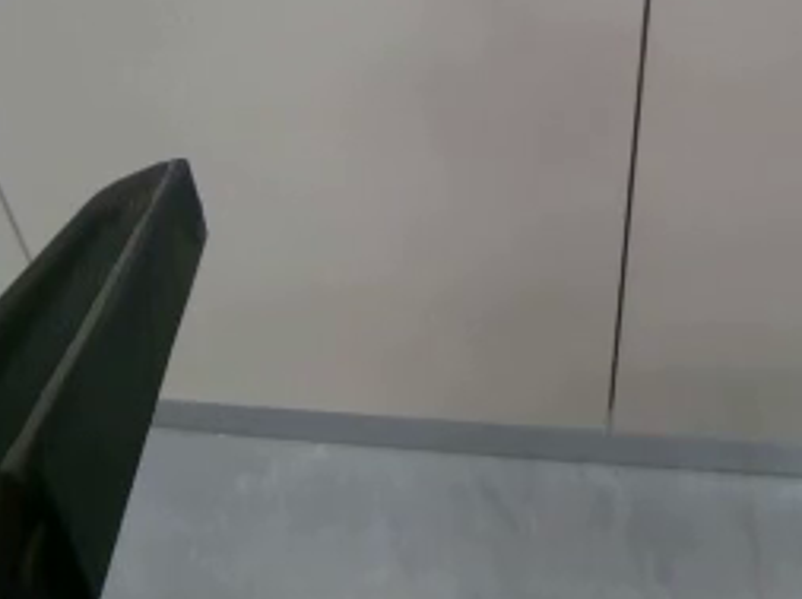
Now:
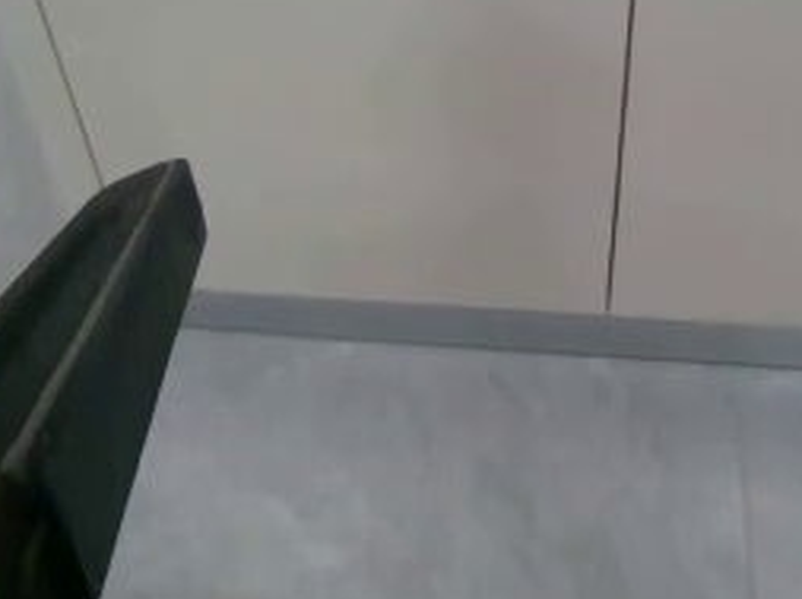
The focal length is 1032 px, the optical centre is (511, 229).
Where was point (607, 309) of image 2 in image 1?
[609, 424]
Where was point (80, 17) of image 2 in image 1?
[9, 118]
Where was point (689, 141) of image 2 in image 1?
[702, 254]
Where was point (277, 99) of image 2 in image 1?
[235, 207]
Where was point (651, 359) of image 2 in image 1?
[656, 465]
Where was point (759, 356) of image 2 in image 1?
[774, 463]
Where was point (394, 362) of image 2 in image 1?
[374, 468]
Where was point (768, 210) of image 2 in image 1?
[790, 326]
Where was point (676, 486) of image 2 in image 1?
out of view
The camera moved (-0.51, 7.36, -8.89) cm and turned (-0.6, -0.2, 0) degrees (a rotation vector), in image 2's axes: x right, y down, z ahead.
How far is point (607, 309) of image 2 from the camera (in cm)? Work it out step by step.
Same point in image 1: (609, 424)
Lens distortion: small
With the camera's turn undone = (609, 424) rotated by (0.6, 0.2, 0) degrees = (612, 413)
Shift in y = 413 - 309 = 104 px
Pixels from centre = 413 - 229 = 184 px
Depth = (focal length * move down - pixels from centre * move ahead) / shift = (1032 * 7.36 - 184 * (-8.89)) / 104 = (7595.52 - (-1635.76)) / 104 = 9231.28 / 104 = 88.8 cm
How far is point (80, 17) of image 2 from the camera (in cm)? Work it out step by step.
Same point in image 1: (9, 118)
Lens distortion: small
With the camera's turn undone = (9, 118) rotated by (0.6, 0.2, 0) degrees = (13, 107)
Shift in y = 107 - 17 = 90 px
Pixels from centre = 107 - 229 = -122 px
Depth = (focal length * move down - pixels from centre * move ahead) / shift = (1032 * 7.36 - (-122) * (-8.89)) / 90 = (7595.52 - 1084.58) / 90 = 6510.94 / 90 = 72.3 cm
